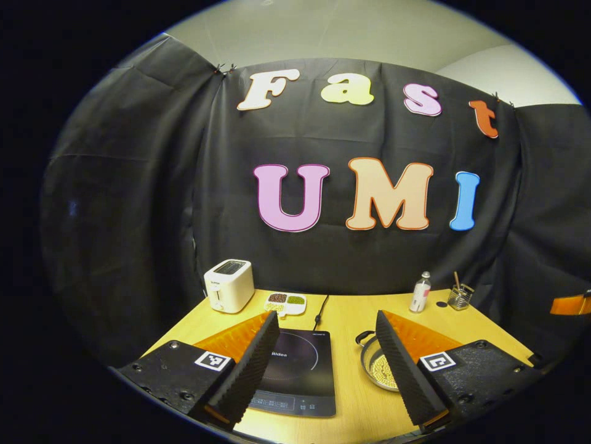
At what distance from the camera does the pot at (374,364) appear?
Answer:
0.337 meters or so.
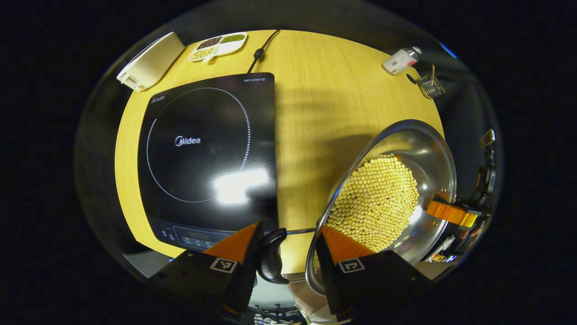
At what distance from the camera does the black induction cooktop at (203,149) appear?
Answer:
0.141 meters or so.
